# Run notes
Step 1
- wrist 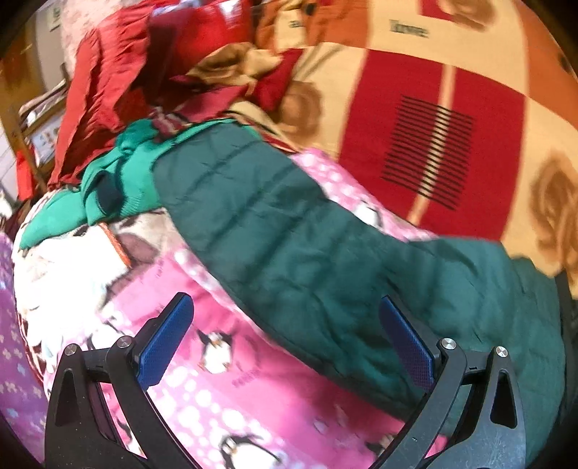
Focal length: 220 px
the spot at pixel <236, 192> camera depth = 0.199 m.
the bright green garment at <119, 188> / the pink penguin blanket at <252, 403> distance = 0.243 m.
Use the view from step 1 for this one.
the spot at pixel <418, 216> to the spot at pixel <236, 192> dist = 0.236 m.
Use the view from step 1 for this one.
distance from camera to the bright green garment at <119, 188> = 0.181 m.
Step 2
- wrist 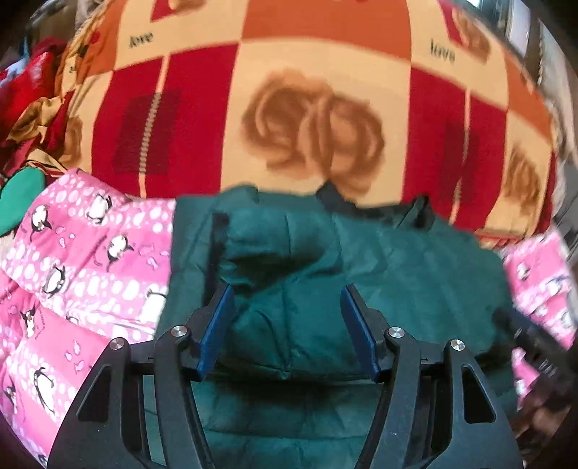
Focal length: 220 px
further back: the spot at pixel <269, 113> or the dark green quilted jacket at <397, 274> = The spot at pixel <269, 113>.
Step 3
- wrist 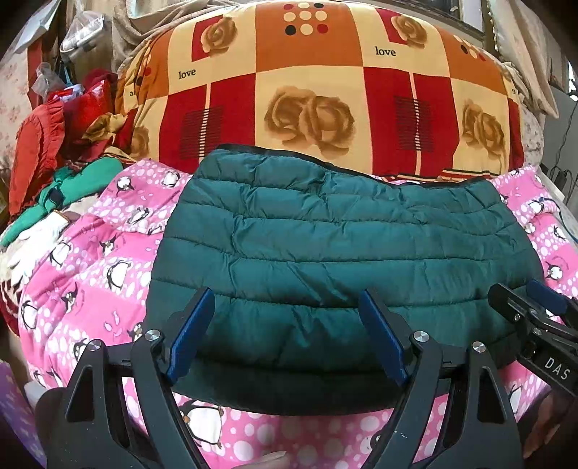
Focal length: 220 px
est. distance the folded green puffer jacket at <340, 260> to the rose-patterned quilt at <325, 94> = 0.437 m.
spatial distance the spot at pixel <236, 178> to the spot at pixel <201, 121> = 0.381 m.
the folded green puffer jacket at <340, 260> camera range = 0.163 m.
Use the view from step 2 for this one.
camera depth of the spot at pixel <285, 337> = 0.134 m.
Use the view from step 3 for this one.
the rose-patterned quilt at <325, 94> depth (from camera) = 0.428 m.
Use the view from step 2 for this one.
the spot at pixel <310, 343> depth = 0.132 m.
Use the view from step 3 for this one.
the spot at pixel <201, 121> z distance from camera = 0.480 m.
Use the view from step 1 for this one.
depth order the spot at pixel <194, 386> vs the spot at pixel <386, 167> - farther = The spot at pixel <386, 167>.
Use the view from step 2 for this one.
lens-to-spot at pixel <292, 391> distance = 0.135 m.
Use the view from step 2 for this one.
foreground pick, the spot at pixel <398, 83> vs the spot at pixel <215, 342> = The spot at pixel <215, 342>.
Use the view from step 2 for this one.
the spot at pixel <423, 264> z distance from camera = 0.179 m.
